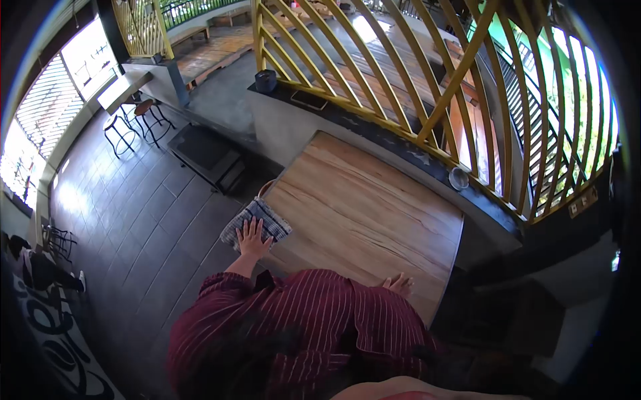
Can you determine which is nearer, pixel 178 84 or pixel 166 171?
pixel 178 84

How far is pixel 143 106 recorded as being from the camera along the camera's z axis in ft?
4.998

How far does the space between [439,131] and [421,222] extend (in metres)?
0.742

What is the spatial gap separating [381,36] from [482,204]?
34.14 inches

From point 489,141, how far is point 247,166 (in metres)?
1.714

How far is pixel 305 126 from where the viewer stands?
996 millimetres

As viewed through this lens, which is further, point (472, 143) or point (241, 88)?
point (241, 88)

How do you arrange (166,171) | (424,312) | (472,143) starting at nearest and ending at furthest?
(424,312), (472,143), (166,171)

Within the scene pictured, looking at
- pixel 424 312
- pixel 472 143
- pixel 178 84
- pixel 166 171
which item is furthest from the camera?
pixel 166 171

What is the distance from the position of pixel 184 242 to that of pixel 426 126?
1.752 metres

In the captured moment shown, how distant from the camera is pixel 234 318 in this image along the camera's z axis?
19.5cm

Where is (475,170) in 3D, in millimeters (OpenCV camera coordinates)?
(770, -121, 743)

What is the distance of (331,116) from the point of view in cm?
89.5

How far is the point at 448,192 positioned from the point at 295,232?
0.688 m

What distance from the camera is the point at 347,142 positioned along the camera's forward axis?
2.915ft

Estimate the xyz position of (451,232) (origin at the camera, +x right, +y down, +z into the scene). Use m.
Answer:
(0.616, 0.163, 0.749)

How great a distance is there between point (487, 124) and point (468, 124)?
0.087 meters

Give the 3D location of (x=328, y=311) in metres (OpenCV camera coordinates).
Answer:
(0.020, 0.147, 0.232)

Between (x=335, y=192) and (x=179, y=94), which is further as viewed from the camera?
(x=179, y=94)

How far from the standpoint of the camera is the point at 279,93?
3.068 ft

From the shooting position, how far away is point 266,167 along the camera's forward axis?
1.761 metres

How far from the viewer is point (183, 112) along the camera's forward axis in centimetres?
165.5

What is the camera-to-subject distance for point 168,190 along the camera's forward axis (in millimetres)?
1650
